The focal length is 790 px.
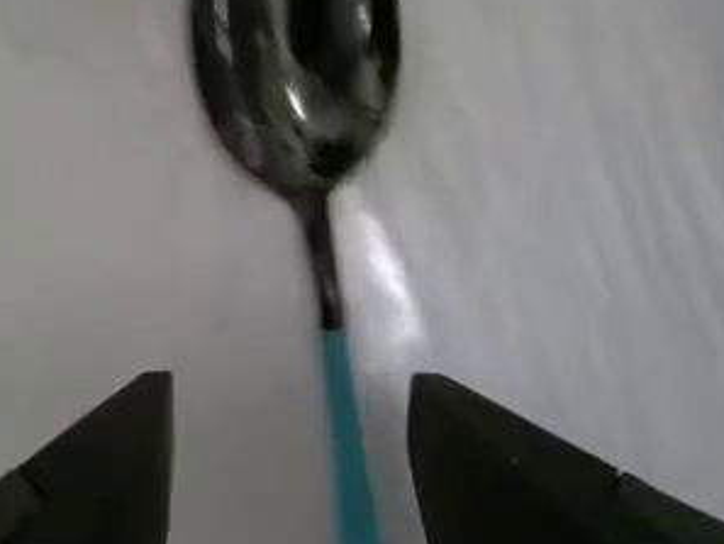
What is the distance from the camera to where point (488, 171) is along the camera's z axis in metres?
0.139

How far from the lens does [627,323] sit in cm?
13.9

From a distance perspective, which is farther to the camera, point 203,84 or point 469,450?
point 203,84

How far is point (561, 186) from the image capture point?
14.1cm

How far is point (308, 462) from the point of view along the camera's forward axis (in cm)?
12.9

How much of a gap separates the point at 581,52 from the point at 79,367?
0.101 metres

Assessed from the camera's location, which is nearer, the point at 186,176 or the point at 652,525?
the point at 652,525

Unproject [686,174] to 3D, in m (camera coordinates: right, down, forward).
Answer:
(0.053, -0.016, 0.144)

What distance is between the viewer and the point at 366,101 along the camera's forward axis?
0.132 metres

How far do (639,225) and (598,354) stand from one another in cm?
2.3

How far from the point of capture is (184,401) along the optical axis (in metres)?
0.127

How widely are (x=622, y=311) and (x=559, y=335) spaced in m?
0.011

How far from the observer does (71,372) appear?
125 mm

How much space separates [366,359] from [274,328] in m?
0.016

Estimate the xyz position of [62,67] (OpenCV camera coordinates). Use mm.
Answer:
(-53, -36, 131)

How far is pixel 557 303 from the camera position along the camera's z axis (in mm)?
138

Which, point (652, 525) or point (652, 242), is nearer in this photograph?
point (652, 525)

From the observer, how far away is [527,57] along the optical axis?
0.143 metres

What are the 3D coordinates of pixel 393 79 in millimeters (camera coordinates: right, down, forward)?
(5, -32, 134)

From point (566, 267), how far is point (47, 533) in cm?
10.1

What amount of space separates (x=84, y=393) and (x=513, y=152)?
8.3cm
